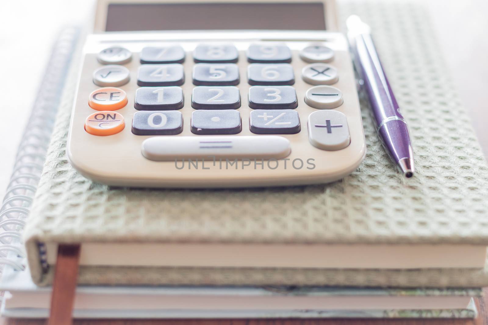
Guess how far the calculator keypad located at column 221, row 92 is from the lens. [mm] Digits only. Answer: 295
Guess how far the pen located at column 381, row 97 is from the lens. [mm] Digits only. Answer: 307
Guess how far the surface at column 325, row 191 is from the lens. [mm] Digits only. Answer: 271
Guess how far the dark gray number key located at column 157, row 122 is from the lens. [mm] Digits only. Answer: 280
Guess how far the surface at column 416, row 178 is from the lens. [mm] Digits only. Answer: 278
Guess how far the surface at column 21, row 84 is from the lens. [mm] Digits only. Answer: 382
